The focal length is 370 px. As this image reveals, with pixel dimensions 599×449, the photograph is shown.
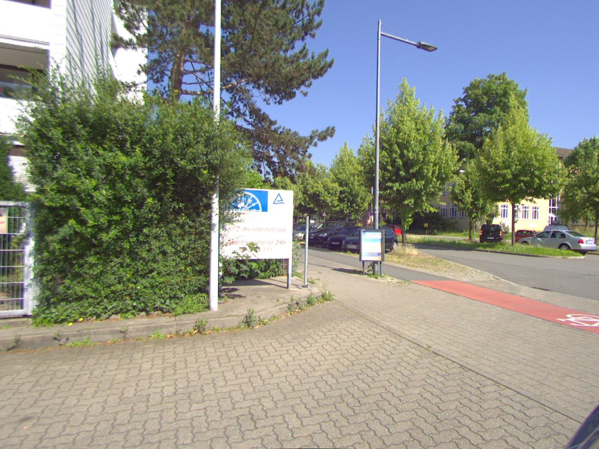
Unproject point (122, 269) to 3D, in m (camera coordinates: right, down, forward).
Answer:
(-2.42, 0.59, 5.19)

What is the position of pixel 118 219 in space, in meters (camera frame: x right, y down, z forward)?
(-2.33, -0.07, 4.88)

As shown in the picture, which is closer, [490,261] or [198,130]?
[198,130]

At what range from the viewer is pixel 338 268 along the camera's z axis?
12.2 metres

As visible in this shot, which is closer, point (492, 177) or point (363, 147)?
point (363, 147)

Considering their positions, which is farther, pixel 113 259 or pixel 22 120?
pixel 113 259

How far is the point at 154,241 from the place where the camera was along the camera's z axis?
207 inches

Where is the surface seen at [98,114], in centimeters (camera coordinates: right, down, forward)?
(-243, -128, 457)

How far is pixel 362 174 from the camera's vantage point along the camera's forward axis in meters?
18.8

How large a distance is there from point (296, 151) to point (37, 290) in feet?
34.6

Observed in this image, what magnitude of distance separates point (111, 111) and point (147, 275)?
7.17ft

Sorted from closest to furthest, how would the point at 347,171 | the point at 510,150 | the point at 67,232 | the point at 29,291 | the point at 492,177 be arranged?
the point at 67,232 < the point at 29,291 < the point at 510,150 < the point at 492,177 < the point at 347,171

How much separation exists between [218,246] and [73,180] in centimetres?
203

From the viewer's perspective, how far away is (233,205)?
22.7 ft

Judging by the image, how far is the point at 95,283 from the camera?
5.04 m

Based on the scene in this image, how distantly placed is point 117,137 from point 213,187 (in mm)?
1373

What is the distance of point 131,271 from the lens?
519cm

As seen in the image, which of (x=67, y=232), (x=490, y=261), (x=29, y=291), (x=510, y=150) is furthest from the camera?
(x=510, y=150)

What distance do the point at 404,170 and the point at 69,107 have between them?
599 inches

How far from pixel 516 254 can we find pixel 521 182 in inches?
182

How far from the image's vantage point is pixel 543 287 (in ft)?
34.0

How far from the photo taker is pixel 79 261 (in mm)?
4938

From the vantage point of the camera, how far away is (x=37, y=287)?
4.92 meters
